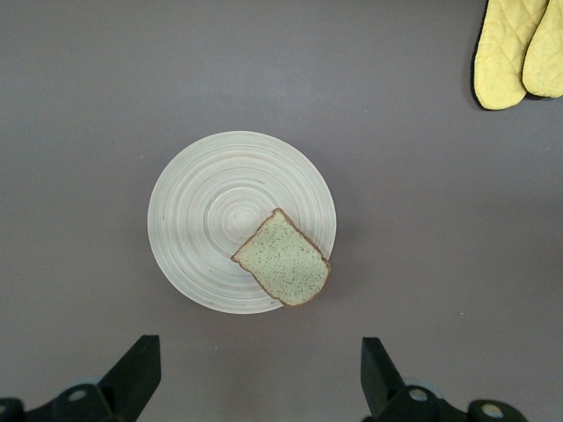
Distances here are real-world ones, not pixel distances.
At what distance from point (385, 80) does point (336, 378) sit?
538 mm

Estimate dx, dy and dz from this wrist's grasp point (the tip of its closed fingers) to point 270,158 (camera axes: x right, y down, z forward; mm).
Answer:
(-11, -151, 374)

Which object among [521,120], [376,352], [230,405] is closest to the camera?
[376,352]

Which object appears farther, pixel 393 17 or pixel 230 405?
pixel 230 405

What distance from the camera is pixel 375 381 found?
12.6 cm

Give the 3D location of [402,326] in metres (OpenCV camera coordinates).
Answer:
(0.219, 0.207, 0.627)

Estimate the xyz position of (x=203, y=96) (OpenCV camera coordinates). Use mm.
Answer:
(-128, -189, 541)

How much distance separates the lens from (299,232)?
54.7 cm

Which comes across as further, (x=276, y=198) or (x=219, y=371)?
(x=219, y=371)

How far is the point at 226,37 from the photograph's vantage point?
52.6 centimetres

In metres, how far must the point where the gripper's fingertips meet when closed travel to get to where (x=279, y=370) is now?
0.521

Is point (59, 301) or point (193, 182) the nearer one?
point (193, 182)

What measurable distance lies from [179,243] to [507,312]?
0.608m

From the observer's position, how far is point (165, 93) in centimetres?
53.7

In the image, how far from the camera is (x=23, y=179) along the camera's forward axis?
0.548m

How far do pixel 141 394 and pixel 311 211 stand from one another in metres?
0.444

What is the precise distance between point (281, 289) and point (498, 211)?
404 mm

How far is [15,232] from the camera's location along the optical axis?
0.563m

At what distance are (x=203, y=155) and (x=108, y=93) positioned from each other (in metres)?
0.180

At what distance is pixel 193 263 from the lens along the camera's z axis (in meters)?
0.570

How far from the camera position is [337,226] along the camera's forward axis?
591mm

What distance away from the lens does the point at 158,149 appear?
0.553 meters

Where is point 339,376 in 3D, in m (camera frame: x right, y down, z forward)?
(0.104, 0.306, 0.640)

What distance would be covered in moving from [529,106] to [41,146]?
0.802m

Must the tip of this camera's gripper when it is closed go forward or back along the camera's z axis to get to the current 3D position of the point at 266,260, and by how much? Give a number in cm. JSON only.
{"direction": "forward", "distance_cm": 39.1}

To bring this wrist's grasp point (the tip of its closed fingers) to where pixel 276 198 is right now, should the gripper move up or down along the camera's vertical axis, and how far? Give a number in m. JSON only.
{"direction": "up", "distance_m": 0.090}

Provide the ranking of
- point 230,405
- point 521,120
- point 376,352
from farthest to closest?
point 230,405
point 521,120
point 376,352
